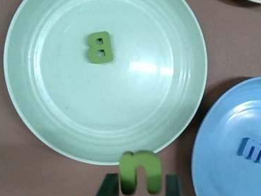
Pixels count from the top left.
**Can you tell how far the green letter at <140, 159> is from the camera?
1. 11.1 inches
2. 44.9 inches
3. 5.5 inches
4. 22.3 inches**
3.

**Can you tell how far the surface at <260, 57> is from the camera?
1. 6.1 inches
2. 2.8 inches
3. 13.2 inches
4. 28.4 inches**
3.

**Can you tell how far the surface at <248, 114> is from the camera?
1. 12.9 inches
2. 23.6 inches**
1.

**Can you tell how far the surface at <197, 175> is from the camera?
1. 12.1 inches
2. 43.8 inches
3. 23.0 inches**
1.

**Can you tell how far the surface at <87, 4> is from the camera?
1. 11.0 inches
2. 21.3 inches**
1.

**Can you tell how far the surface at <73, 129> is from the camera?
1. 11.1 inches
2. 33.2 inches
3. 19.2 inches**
1.

